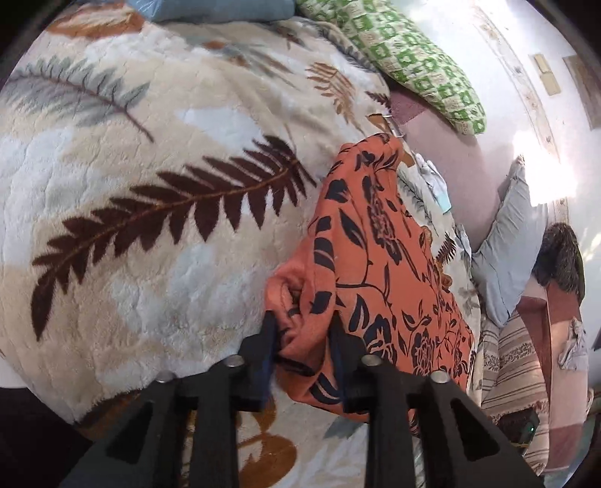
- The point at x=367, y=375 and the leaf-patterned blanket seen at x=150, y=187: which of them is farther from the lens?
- I think the leaf-patterned blanket seen at x=150, y=187.
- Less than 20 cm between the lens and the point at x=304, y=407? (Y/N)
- Y
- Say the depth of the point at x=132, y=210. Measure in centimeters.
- Roughly 10.7 cm from the viewpoint.
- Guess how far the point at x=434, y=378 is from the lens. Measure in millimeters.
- Its depth is about 65 mm.
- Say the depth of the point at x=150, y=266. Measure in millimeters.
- Approximately 109 mm.
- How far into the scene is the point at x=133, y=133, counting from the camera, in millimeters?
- Looks like 109 mm.
